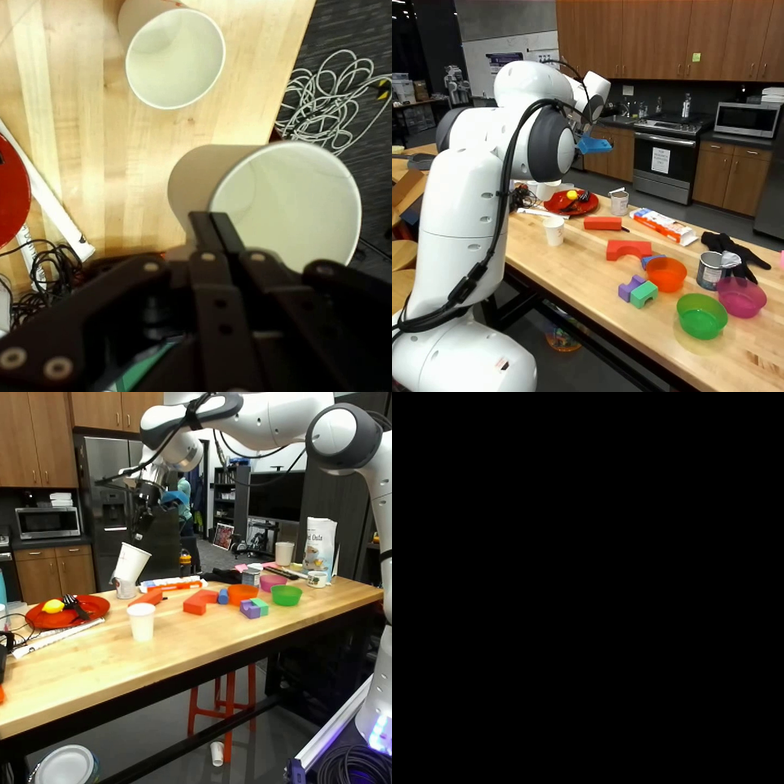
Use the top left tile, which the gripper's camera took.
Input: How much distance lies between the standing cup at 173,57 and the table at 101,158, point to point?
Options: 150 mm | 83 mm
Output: 150 mm
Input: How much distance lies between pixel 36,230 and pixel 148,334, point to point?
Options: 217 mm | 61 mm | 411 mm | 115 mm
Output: 411 mm
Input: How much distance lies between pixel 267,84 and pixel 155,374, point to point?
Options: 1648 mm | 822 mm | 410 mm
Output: 410 mm
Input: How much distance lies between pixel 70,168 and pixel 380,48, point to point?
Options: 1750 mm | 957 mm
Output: 1750 mm
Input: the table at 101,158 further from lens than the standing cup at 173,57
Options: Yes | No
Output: Yes
